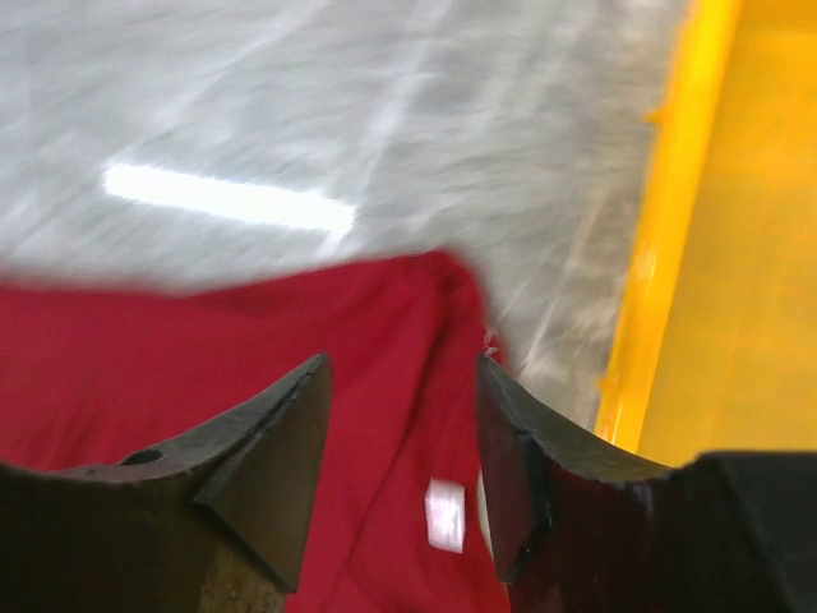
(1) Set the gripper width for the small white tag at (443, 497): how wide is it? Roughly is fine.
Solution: 0.02 metres.
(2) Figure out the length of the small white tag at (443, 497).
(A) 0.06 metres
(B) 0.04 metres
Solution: B
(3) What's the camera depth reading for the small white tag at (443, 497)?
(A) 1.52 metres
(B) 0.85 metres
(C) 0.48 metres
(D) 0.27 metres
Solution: D
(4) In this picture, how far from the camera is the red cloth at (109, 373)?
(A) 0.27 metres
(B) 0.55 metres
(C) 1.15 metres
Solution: A
